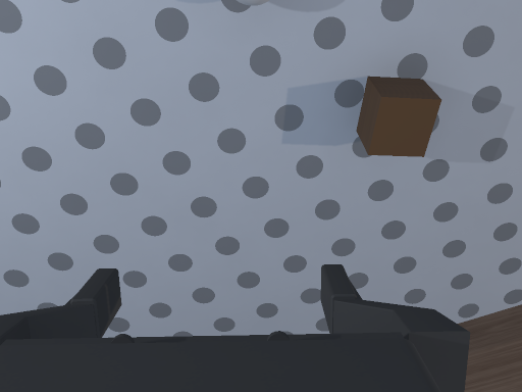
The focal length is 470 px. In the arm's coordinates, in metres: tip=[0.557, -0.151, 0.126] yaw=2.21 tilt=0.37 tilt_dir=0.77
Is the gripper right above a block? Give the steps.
Block: at (397, 116)
Going straight down, the gripper lands at: (223, 62)
Offset right in the image: about 0.116 m
Offset up in the image: about -0.029 m
Image right, in the arm's axes = (cos(yaw), sin(yaw)) = (cos(2.21), sin(2.21)) = (-0.597, 0.803)
Image up, in the arm's axes = (-sin(yaw), cos(yaw)) = (-0.803, -0.597)
Move = offset right * image right + offset up * image up = 0.116 * (-0.597, 0.803) + (-0.029) * (-0.803, -0.597) = (-0.046, 0.110) m
Goal = tip + move = (0.557, -0.151) + (-0.046, 0.110) = (0.511, -0.041) m
Length of the move = sqrt((-0.046)^2 + 0.110^2) = 0.119 m
Lined up (within 0.02 m)? 0.119 >= 0.02, so no
